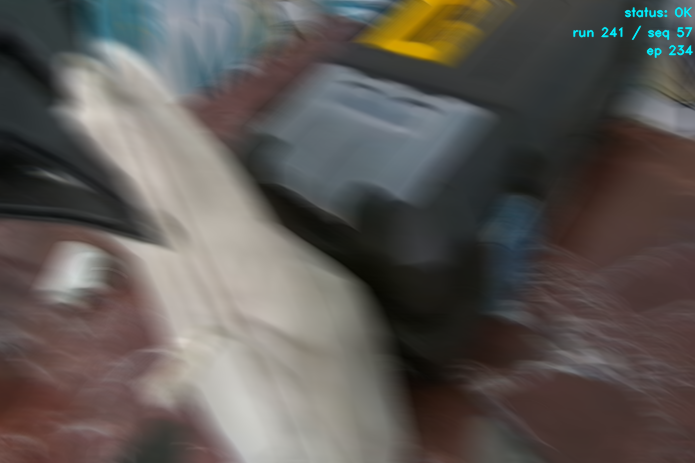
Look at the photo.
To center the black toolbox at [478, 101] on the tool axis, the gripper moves 9.4 centimeters to the right and 2.8 centimeters up.
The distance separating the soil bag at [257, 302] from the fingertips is 5.2 centimeters.
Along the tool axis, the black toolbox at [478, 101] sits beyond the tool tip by 19.7 centimeters.
